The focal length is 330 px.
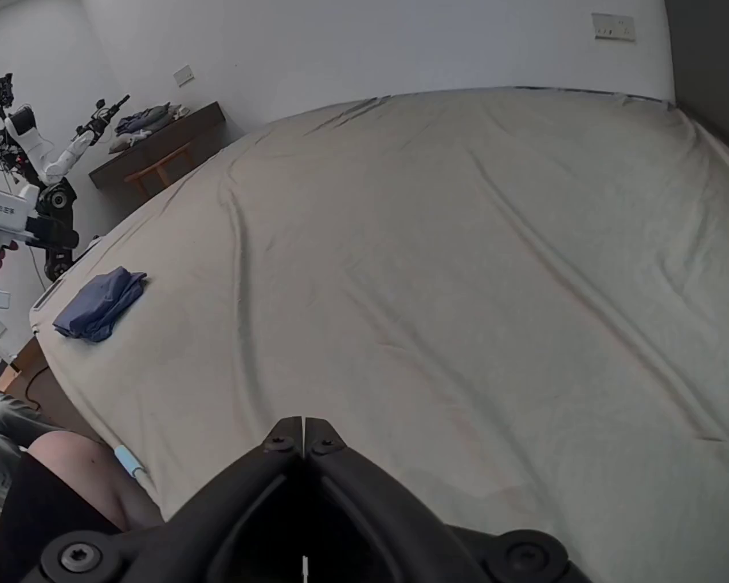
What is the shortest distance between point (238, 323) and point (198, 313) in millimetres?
90

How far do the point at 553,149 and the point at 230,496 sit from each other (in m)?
0.745

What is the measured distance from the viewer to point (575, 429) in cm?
21.7

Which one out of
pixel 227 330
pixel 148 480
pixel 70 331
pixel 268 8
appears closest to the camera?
pixel 148 480

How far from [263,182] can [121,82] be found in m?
2.138

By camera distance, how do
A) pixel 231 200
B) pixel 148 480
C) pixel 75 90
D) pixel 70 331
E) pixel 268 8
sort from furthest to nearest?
pixel 75 90 > pixel 268 8 > pixel 231 200 > pixel 70 331 > pixel 148 480

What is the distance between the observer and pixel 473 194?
19.77 inches

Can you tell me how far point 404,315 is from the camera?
0.353 metres

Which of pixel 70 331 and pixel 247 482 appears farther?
pixel 70 331

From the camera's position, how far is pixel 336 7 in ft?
3.330

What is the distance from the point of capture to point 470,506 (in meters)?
0.200

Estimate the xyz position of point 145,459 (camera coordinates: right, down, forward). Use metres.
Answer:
(-0.225, 0.186, 0.263)

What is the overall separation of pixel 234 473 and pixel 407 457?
202 millimetres

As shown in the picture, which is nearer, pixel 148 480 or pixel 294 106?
pixel 148 480

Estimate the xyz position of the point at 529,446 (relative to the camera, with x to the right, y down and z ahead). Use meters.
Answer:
(0.134, 0.120, 0.220)

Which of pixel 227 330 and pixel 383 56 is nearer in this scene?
pixel 227 330

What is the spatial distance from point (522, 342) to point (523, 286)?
76 millimetres

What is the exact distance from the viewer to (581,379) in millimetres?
245

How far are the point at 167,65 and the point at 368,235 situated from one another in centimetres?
202.7

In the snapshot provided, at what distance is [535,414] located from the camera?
0.782ft

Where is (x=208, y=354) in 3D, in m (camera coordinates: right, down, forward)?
(-0.192, 0.081, 0.370)

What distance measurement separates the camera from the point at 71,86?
131.9cm

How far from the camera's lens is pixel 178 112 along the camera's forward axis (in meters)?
1.522
